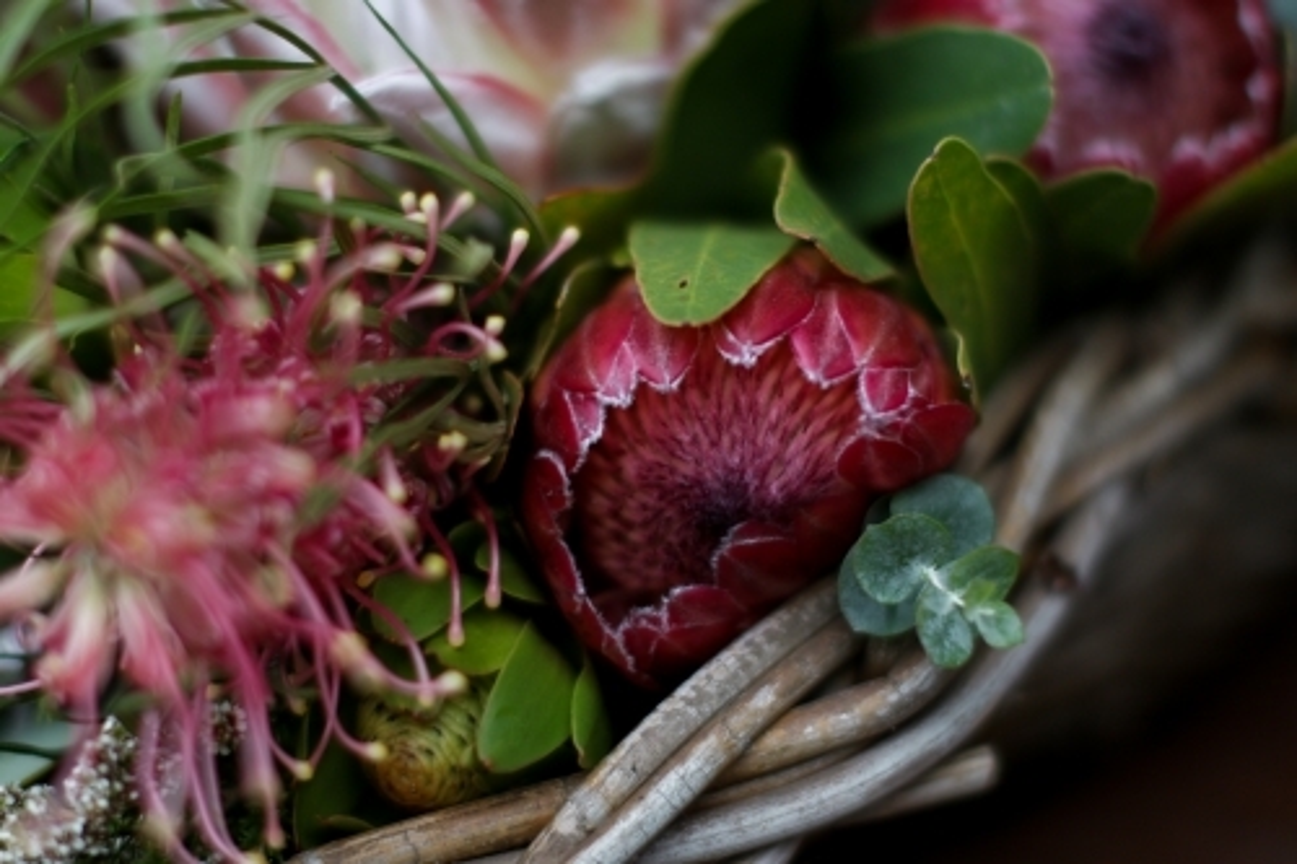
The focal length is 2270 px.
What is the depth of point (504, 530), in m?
0.346
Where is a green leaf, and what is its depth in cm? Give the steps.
Pixel: (974, 258)
Edge pixels: (945, 141), (1002, 369)
Span in the image = sqrt((1002 - 945)**2 + (369 - 141)**2) = 235 px
Real span ~ 3.6 cm
Depth = focal length * real span / span in the image = 2270 * 3.6 / 235 = 34.8 cm
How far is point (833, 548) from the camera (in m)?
0.335
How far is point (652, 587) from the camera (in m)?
0.338
